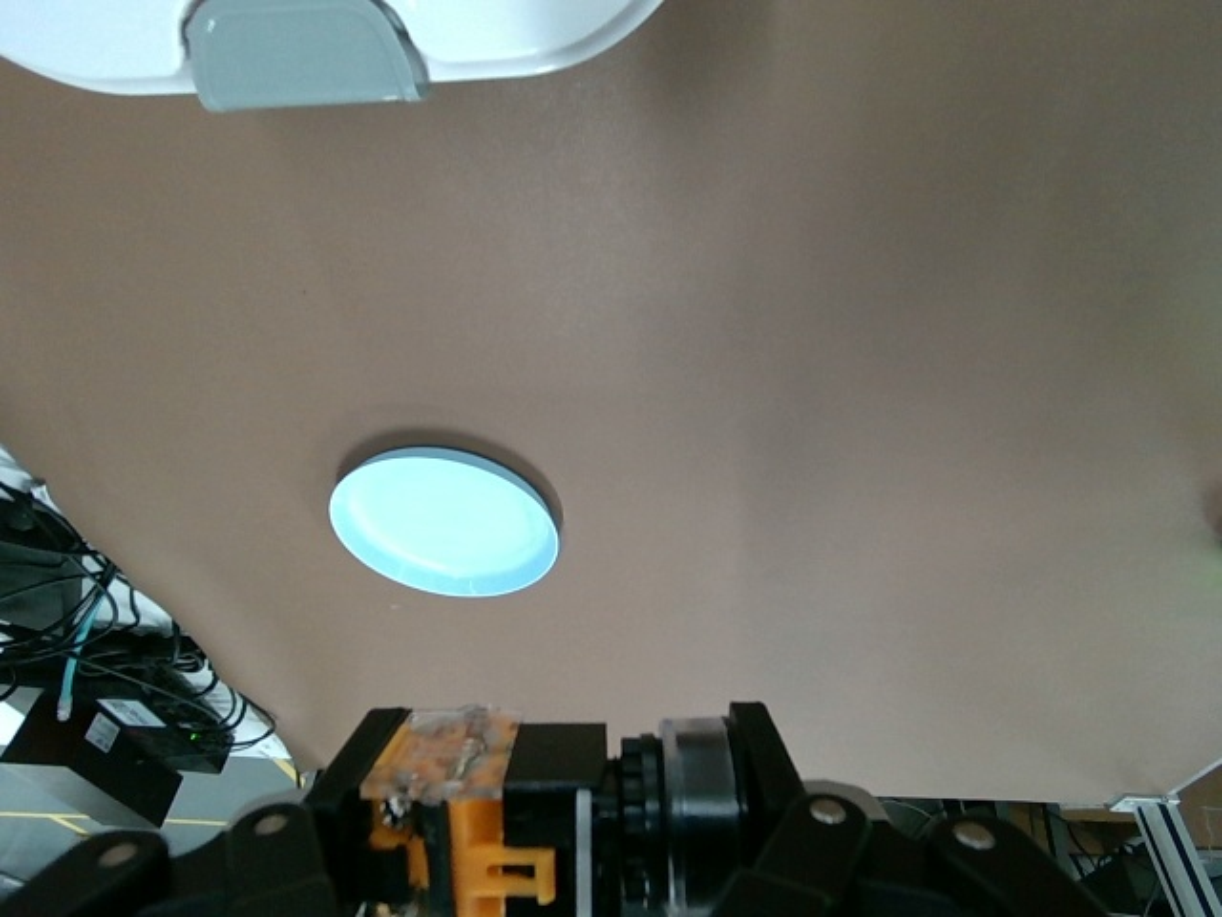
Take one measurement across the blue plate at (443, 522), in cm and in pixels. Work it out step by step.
Real size ≈ 18.5 cm
Edge pixels: (332, 499), (558, 544)
Size in the image = √((558 - 332)² + (544 - 499)²) = 230 px
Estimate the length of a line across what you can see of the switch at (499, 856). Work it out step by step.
Real size ≈ 1.6 cm
Edge pixels: (451, 859), (554, 854)
Size in the image = √((554 - 451)² + (859 - 854)²) = 103 px
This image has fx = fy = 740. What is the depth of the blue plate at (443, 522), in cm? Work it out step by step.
Distance from the camera = focal length · real size / size in the image = 740 · 18.5 / 230 = 59.5 cm
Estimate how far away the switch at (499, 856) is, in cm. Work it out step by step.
Distance from the camera = focal length · real size / size in the image = 740 · 1.6 / 103 = 11.5 cm
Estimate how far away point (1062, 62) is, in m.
0.332
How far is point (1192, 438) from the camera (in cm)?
49.4
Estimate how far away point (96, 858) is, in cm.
10.0
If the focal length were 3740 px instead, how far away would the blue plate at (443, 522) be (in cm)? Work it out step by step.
Distance from the camera = focal length · real size / size in the image = 3740 · 18.5 / 230 = 300.8 cm
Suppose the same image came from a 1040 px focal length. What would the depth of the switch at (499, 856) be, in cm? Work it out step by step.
Distance from the camera = focal length · real size / size in the image = 1040 · 1.6 / 103 = 16.2 cm
